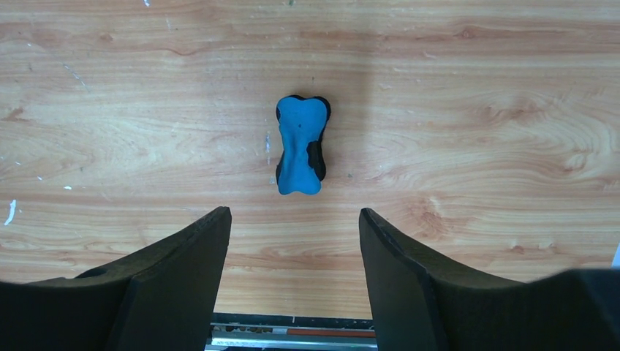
lateral delta fingertips to the blue eraser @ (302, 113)
0.2 centimetres to the right.
i need the depth for the blue eraser
(A) 43.6 centimetres
(B) 85.0 centimetres
(C) 11.5 centimetres
(D) 22.4 centimetres
(D)
